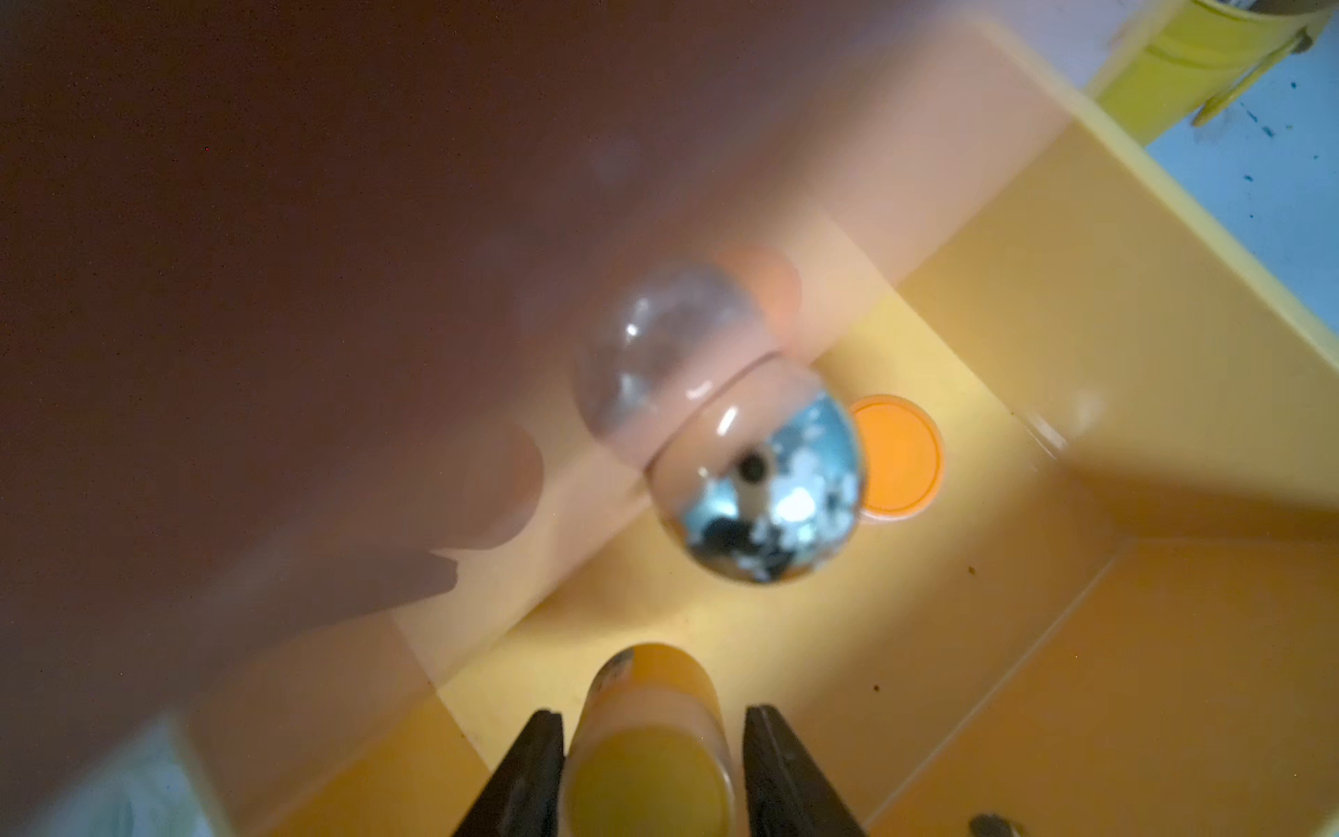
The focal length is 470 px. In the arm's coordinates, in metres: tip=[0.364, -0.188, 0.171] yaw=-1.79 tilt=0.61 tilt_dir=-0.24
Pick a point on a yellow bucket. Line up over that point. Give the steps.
Yellow bucket: pixel (1215, 47)
Where the gripper would land: (654, 714)
Offset right in the image ~ 0.208 m
Offset up in the image ~ 0.199 m
Image right, in the arm's axes = (cos(yaw), sin(yaw)) = (cos(-1.79), sin(-1.79)) = (-0.217, -0.976)
Image up, in the arm's axes = (-sin(yaw), cos(yaw)) = (0.976, -0.217)
Move = offset right * image right + offset up * image up = 0.208 * (-0.217, -0.976) + 0.199 * (0.976, -0.217) = (0.149, -0.246) m
Goal = tip + move = (0.364, -0.188) + (0.149, -0.246) = (0.513, -0.434) m
Distance to move = sqrt(0.149**2 + (-0.246)**2) = 0.288 m
Already lined up (within 0.02 m)? 0.288 >= 0.02, so no
